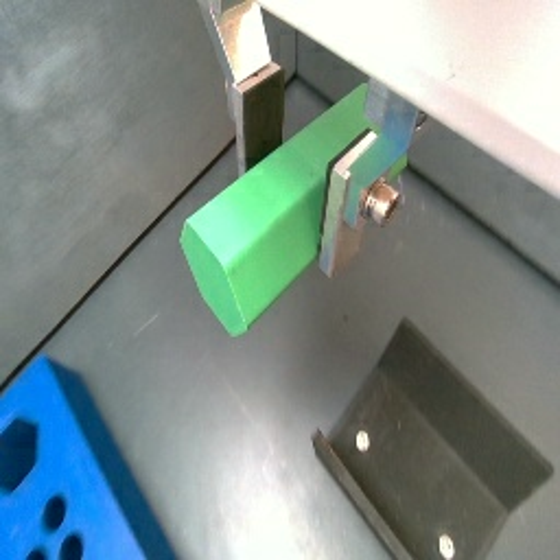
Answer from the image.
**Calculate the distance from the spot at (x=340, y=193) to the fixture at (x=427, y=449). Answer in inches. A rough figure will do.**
about 8in

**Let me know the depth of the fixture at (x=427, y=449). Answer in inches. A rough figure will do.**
about 10in

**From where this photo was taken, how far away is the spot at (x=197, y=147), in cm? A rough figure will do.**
about 39cm

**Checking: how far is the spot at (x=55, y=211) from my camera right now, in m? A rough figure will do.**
about 0.34m

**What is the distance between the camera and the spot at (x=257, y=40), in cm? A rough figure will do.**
about 13cm

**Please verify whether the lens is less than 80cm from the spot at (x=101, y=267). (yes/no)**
yes

